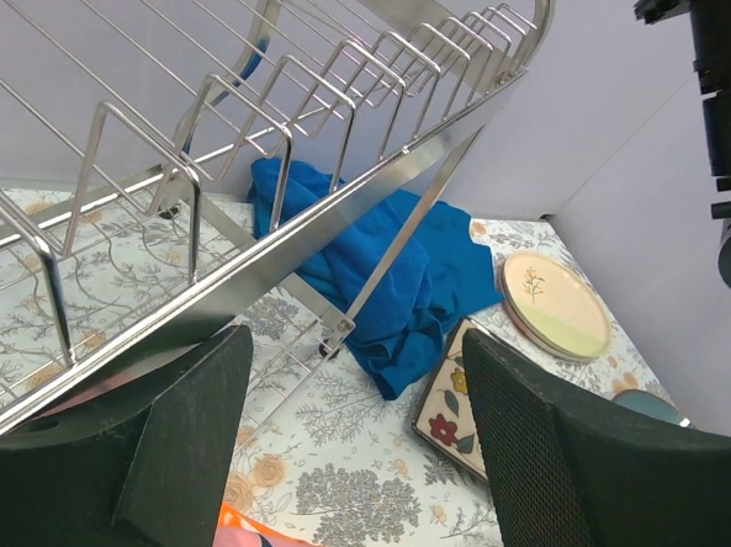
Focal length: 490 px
Report the depth value at the spot at [141, 440]. Report lengths in centimetres. Answer: 7.6 cm
At what distance from the camera does the spot at [657, 212] appear (centimetres)? Answer: 85.2 cm
How far into the scene is the spot at [0, 339], counting from the camera (centimetres)? Answer: 41.7 cm
Where along the depth axis is the spot at [555, 269], counting from the camera (centimetres)? Answer: 85.0 cm
Depth reading at the spot at [255, 258] (centimetres)? Answer: 12.9 cm
If I'm looking through this camera, how far away is the spot at [508, 391] (centimetres)? Answer: 10.3 cm
At what distance from the camera does the spot at [17, 332] appear (centimetres)? Answer: 42.7 cm
